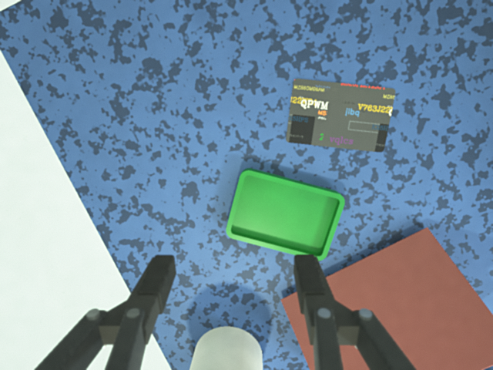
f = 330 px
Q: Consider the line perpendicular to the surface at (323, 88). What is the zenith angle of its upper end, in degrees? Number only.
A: 0
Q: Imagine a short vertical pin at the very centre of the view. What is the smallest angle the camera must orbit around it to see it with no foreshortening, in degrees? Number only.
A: 77
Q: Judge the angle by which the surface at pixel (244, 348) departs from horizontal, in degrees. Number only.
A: 90
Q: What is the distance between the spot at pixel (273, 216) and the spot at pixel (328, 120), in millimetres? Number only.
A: 98
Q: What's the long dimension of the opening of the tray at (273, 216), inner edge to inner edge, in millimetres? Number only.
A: 86
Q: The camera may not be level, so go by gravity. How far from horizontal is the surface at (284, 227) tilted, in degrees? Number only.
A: 0
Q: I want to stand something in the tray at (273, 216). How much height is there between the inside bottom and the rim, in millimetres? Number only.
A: 8
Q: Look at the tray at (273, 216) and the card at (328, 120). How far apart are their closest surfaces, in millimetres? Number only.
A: 31
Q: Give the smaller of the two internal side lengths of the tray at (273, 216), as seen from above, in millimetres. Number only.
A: 56
